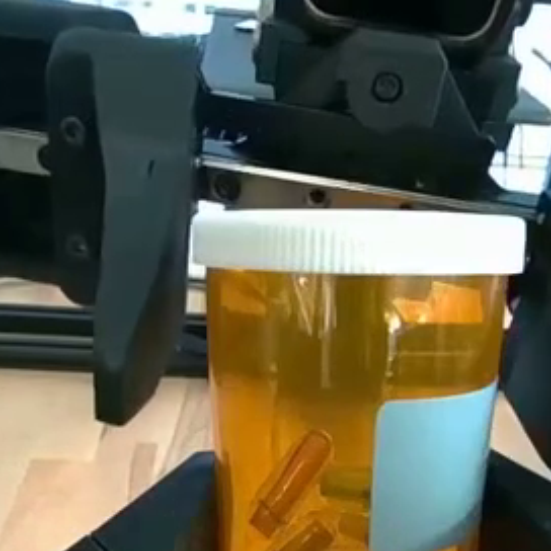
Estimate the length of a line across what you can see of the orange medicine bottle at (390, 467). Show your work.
Actual size ≈ 3.6 cm
Endpoints: (219, 467), (485, 467)
Apparent size = 485 - 219 = 266 px
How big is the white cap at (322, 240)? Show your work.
Actual size ≈ 4.3 cm
Endpoints: (193, 238), (523, 245)
Apparent size = √((523 - 193)² + (245 - 238)²) = 330 px
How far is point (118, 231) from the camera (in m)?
0.111
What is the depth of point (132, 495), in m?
0.457
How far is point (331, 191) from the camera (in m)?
0.140
